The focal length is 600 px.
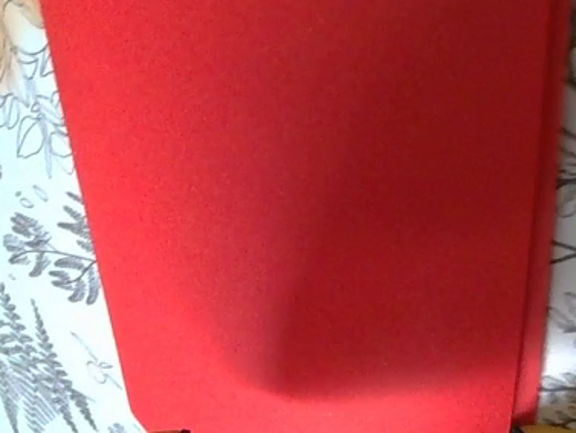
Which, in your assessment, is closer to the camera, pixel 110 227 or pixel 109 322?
pixel 110 227

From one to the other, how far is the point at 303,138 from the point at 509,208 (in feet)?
0.102

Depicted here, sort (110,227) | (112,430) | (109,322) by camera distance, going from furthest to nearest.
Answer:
(112,430)
(109,322)
(110,227)

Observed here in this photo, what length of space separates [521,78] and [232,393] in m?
0.086

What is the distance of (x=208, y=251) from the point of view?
0.110 m

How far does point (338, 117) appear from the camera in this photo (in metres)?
0.083

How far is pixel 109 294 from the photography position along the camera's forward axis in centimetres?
14.4

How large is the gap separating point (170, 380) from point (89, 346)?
5.0 centimetres

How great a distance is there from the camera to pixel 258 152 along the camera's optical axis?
0.094 meters

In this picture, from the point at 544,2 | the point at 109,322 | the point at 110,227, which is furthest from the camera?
the point at 109,322

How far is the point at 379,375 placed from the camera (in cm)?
9.7

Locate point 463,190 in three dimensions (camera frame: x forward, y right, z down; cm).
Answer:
(7.6, 2.3, -0.3)

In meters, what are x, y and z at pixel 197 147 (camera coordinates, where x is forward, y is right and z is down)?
(0.101, -0.015, -0.011)

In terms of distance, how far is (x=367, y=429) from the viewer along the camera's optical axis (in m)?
0.104

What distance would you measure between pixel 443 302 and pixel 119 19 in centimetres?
6.9

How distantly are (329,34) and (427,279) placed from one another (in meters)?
0.036

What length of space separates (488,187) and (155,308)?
80 mm

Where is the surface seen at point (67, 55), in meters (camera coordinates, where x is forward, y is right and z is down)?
(0.116, -0.041, -0.030)

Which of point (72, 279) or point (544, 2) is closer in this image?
point (544, 2)

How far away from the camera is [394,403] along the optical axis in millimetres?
98

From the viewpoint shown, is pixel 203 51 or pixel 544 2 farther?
pixel 203 51

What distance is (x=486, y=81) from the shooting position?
6.9cm

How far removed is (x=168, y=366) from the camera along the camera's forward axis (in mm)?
136
